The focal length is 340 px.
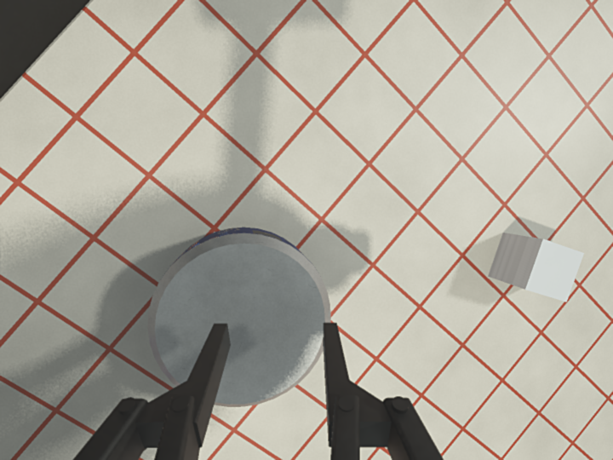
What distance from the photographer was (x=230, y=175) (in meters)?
0.18

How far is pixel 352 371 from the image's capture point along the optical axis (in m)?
0.21

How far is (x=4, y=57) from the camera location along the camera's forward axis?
61.3cm

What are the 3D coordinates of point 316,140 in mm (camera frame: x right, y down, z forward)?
(5, -50, 188)

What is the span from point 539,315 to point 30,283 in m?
0.30

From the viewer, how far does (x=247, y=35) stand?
0.574 feet

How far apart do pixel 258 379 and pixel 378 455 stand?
117 mm

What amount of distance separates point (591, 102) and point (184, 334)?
278 mm

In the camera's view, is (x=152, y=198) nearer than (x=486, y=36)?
Yes

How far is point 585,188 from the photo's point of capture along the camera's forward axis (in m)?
0.23

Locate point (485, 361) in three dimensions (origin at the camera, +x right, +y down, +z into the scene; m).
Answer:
(0.119, 0.087, 0.226)

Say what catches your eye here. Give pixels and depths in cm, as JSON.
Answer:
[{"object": "cube", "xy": [535, 265], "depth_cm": 18.9}, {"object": "can", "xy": [254, 307], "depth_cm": 15.6}]

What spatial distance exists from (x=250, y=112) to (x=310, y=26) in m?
0.06

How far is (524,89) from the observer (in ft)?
0.68

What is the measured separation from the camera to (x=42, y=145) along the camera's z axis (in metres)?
0.16

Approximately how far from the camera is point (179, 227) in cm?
17.9

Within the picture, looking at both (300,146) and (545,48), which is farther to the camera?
(545,48)

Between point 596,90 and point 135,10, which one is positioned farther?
point 596,90
